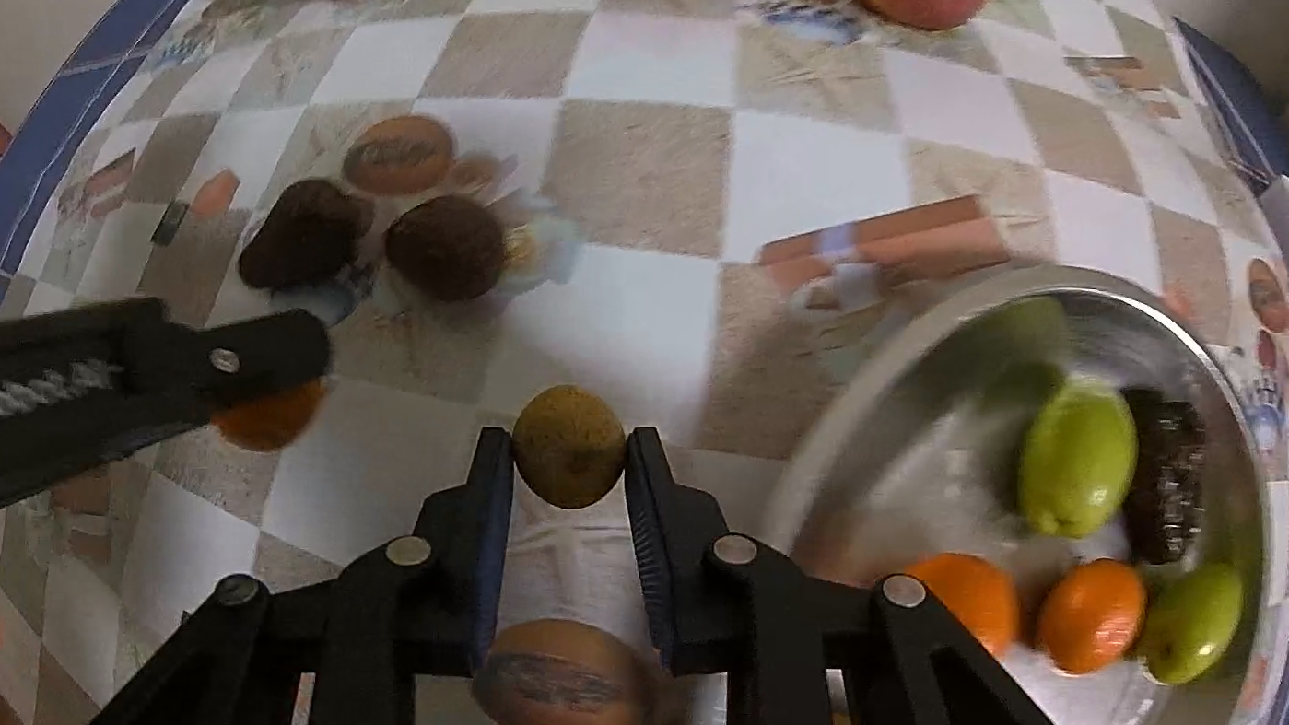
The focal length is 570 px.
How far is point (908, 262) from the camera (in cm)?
16.2
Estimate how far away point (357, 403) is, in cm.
18.0
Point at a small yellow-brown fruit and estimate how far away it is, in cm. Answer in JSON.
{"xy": [569, 458], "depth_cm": 11.3}
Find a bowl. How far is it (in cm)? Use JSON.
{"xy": [869, 421], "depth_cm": 12.2}
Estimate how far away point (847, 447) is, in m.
0.119
